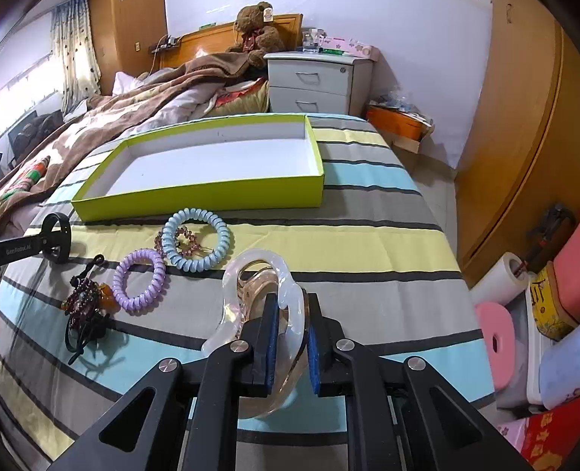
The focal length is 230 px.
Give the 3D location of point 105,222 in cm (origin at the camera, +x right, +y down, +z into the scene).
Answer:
(-20.3, -1.6, 19.5)

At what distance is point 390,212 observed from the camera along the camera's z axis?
7.80 inches

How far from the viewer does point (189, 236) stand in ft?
0.56

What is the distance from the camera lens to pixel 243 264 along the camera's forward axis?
0.424 ft

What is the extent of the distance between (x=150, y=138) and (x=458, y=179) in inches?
54.84

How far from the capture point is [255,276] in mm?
132

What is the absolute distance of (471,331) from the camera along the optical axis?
0.12 meters

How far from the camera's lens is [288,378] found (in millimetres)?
94

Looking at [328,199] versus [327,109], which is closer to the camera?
[328,199]

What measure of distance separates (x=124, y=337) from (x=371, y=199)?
0.778ft

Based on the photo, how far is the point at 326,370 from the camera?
66 millimetres

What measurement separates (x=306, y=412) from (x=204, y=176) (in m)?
0.23

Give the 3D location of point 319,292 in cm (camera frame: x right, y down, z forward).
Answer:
(1.9, 3.7, 14.7)

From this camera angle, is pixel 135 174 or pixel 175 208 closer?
pixel 175 208

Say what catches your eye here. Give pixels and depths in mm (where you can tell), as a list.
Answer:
- blue coil tie [198,238]
- dark bead bracelet [83,298]
- purple coil tie [139,280]
- green box [196,204]: 191 mm
- paper roll [497,272]

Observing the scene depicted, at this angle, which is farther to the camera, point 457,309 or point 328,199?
point 328,199

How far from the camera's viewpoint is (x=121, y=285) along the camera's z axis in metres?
0.14

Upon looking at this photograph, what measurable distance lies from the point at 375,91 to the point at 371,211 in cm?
124.3
